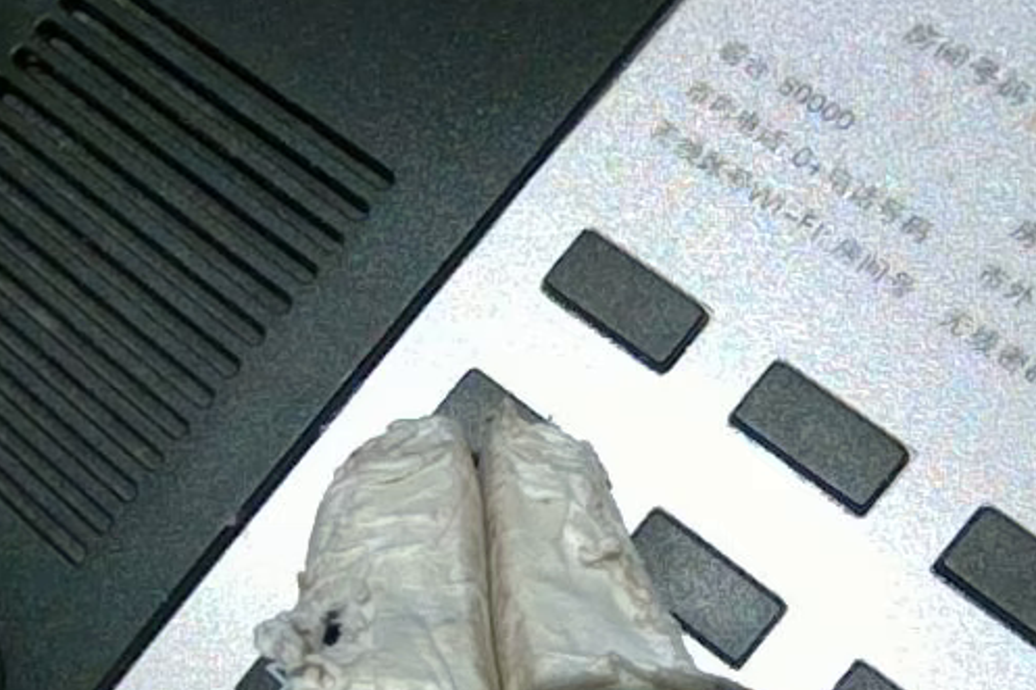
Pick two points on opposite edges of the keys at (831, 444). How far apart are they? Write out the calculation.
Actual size ≈ 1.5 cm
Edge pixels: (753, 386), (889, 487)
Apparent size = √((889 − 753)² + (487 − 386)²) = 169 px
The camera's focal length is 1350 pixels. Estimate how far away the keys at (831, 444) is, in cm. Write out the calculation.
Distance from the camera = focal length × actual size / apparent size = 1350 × 1.5 / 169 = 12.0 cm
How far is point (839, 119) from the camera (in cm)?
12.9
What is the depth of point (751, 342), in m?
0.127
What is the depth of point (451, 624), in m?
0.096
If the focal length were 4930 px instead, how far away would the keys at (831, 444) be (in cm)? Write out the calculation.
Distance from the camera = focal length × actual size / apparent size = 4930 × 1.5 / 169 = 43.8 cm
